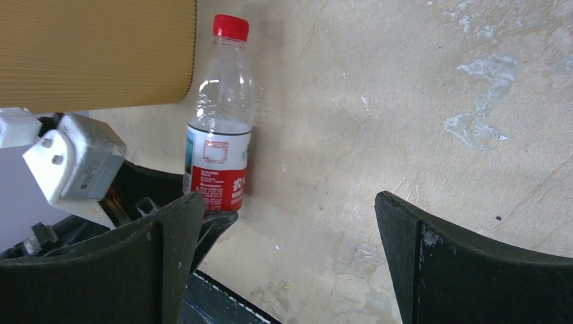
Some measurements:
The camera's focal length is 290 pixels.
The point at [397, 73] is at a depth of 21.8 centimeters.
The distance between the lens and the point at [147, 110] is 47.6 centimeters.
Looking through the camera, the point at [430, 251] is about 9.2 centimeters away.
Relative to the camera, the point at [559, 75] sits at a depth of 16.2 centimeters.
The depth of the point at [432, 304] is 9.0 centimeters.
